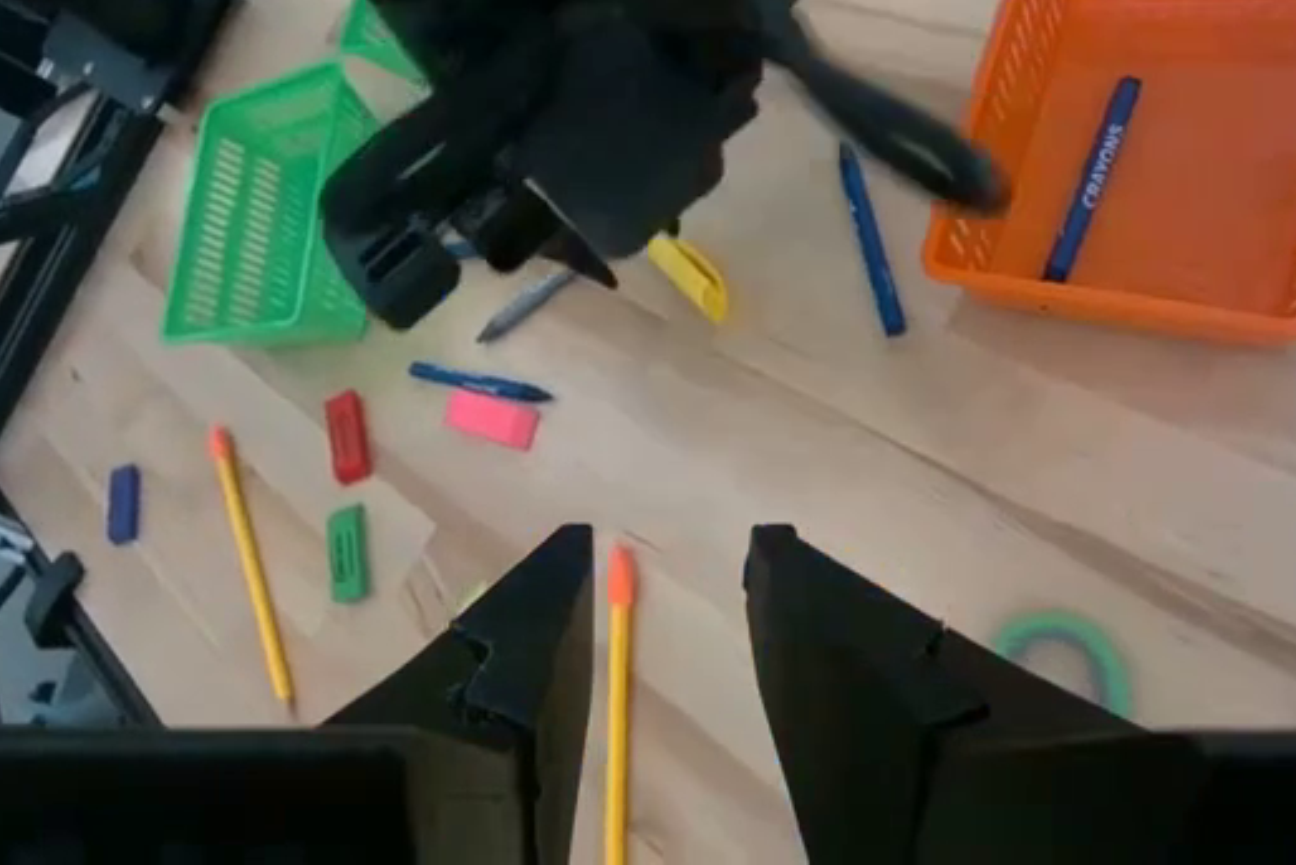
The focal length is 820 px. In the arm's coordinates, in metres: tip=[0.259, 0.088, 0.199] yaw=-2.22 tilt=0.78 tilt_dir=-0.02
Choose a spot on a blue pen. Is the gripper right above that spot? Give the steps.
Blue pen: at (1120, 109)
Where the gripper would land: (937, 600)
Error right in the image: about 0.079 m
Error up in the image: about 0.170 m
Image right, in the arm's axes = (cos(yaw), sin(yaw)) = (cos(-2.22), sin(-2.22)) = (-0.605, -0.797)
Image up, in the arm's axes = (-sin(yaw), cos(yaw)) = (0.797, -0.605)
Move = error right * image right + error up * image up = 0.079 * (-0.605, -0.797) + 0.170 * (0.797, -0.605) = (0.088, -0.166) m
Target = tip + move = (0.259, 0.088) + (0.088, -0.166) = (0.347, -0.078) m
Length of the move = sqrt(0.088^2 + (-0.166)^2) = 0.188 m
Lined up (within 0.02 m)? 0.188 >= 0.02, so no
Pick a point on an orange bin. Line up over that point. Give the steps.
Orange bin: at (1239, 250)
Where the gripper would land: (937, 600)
Error right in the image: about 0.105 m
Error up in the image: about 0.112 m
Image right, in the arm's axes = (cos(yaw), sin(yaw)) = (cos(-2.22), sin(-2.22)) = (-0.605, -0.797)
Image up, in the arm's axes = (-sin(yaw), cos(yaw)) = (0.797, -0.605)
Move = error right * image right + error up * image up = 0.105 * (-0.605, -0.797) + 0.112 * (0.797, -0.605) = (0.026, -0.151) m
Target = tip + move = (0.259, 0.088) + (0.026, -0.151) = (0.285, -0.063) m
Length of the move = sqrt(0.026^2 + (-0.151)^2) = 0.153 m
Lined up to begin with (within 0.02 m)? 0.153 >= 0.02, so no
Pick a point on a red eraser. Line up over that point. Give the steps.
Red eraser: at (482, 414)
Where the gripper would land: (937, 600)
Error right in the image: about -0.200 m
Error up in the image: about 0.092 m
Image right, in the arm's axes = (cos(yaw), sin(yaw)) = (cos(-2.22), sin(-2.22)) = (-0.605, -0.797)
Image up, in the arm's axes = (-sin(yaw), cos(yaw)) = (0.797, -0.605)
Move = error right * image right + error up * image up = -0.200 * (-0.605, -0.797) + 0.092 * (0.797, -0.605) = (0.194, 0.104) m
Target = tip + move = (0.259, 0.088) + (0.194, 0.104) = (0.453, 0.192) m
Length of the move = sqrt(0.194^2 + 0.104^2) = 0.220 m
Lined up to begin with (within 0.02 m)? 0.220 >= 0.02, so no
